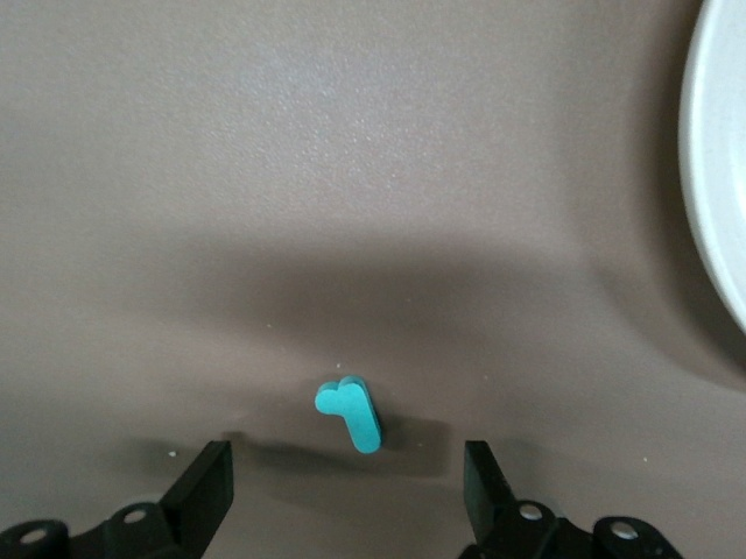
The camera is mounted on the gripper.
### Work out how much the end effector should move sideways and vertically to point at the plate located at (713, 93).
10.4 cm right / 11.8 cm up.

